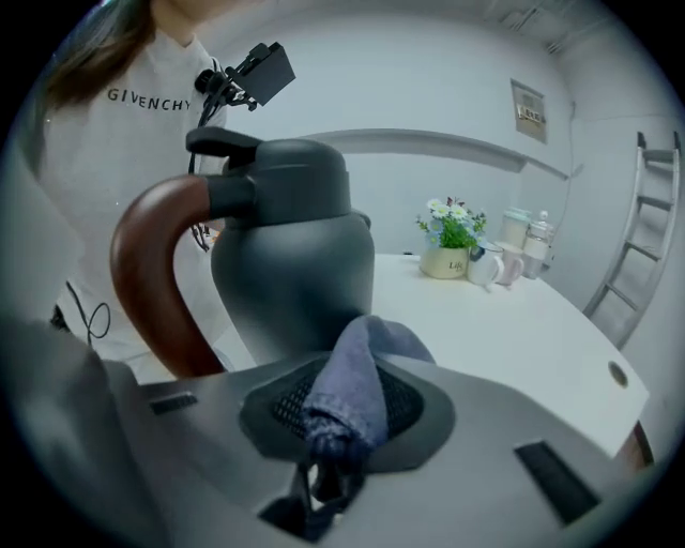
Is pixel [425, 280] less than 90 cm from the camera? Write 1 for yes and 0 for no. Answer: 1
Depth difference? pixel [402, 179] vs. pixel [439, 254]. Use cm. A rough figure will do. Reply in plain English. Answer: Roughly 89 cm.
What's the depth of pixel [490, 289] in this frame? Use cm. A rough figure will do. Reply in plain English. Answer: Depth: 32 cm.
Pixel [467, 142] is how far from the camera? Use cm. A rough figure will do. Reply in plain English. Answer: The camera is 95 cm from pixel [467, 142].
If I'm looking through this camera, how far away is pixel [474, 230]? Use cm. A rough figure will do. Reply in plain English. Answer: 29 cm, roughly.
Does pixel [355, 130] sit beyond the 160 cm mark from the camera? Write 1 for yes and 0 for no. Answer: 0
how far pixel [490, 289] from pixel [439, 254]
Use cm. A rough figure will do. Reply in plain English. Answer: roughly 16 cm
